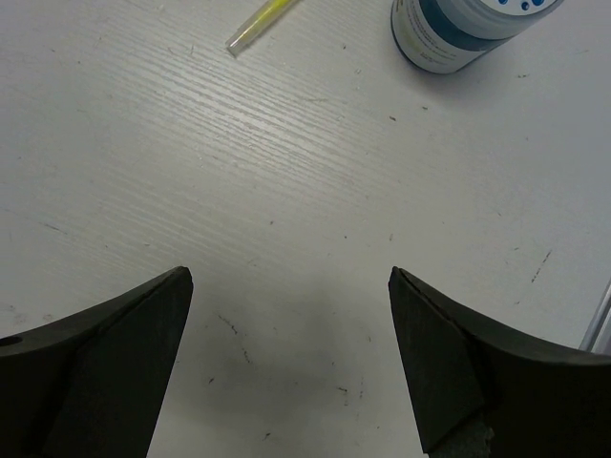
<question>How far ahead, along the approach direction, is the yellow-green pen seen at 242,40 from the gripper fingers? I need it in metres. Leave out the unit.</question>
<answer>0.140</answer>
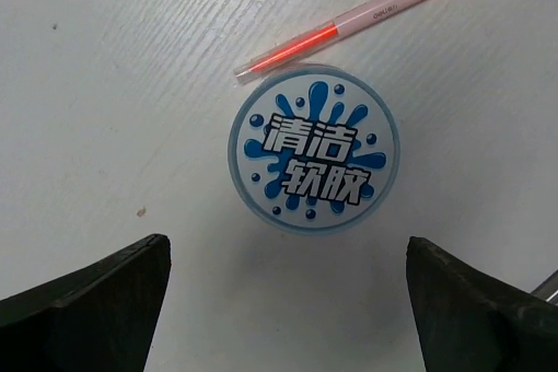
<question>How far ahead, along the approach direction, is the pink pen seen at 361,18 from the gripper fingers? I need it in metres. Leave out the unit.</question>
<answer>0.115</answer>
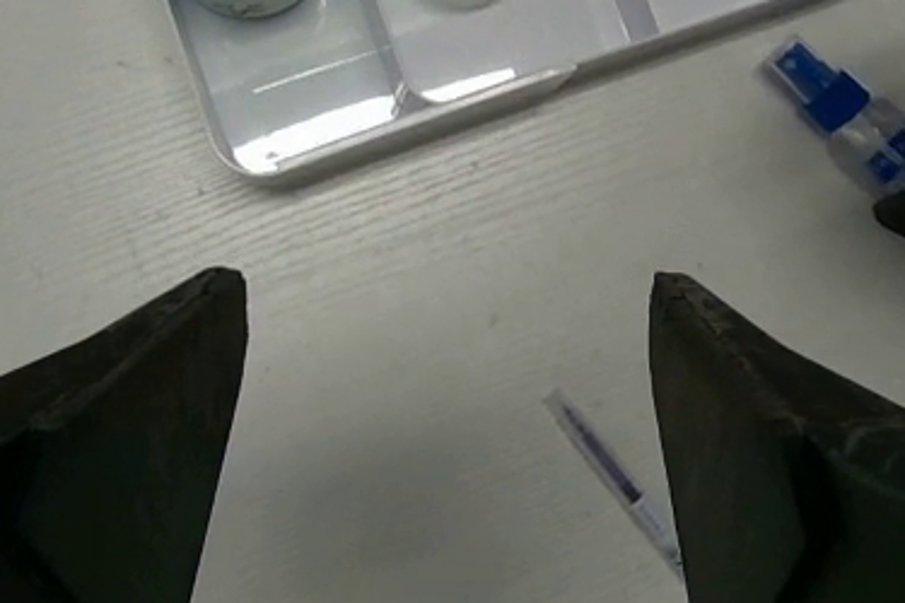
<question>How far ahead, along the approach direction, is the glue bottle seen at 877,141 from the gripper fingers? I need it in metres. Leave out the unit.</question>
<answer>0.187</answer>
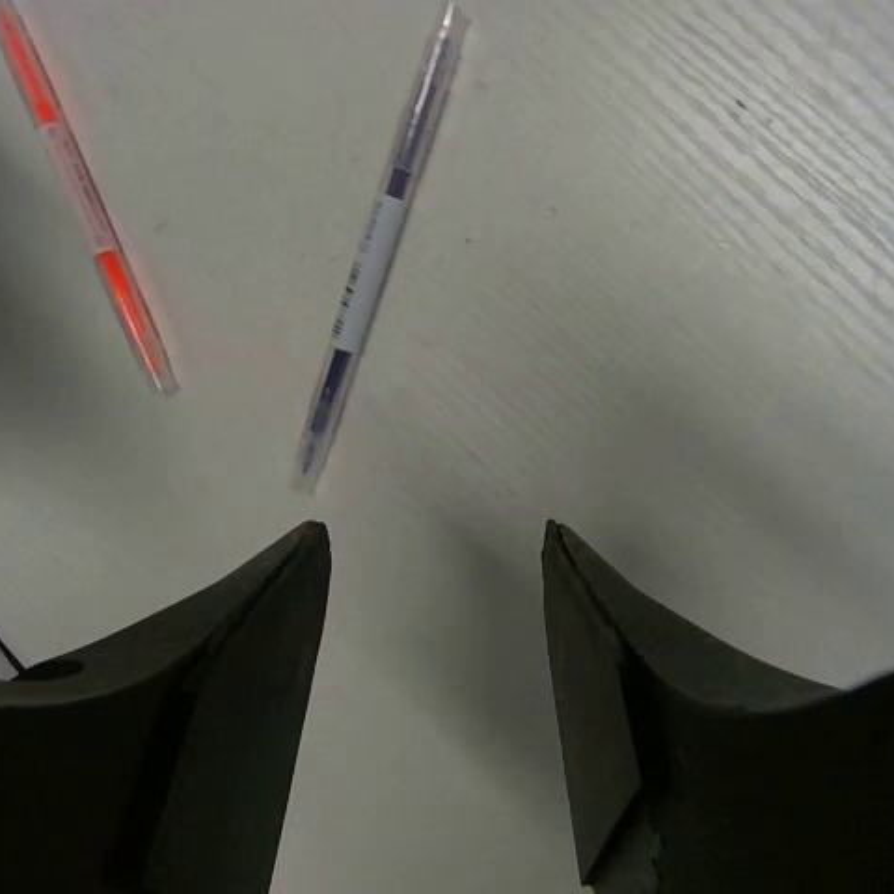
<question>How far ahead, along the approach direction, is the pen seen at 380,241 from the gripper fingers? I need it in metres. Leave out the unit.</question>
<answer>0.107</answer>
